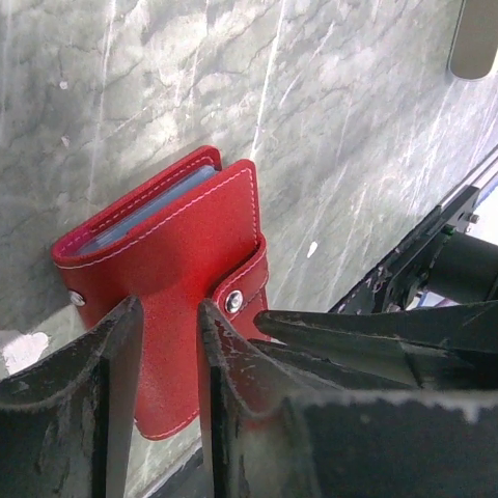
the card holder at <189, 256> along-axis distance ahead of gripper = 0.016 m
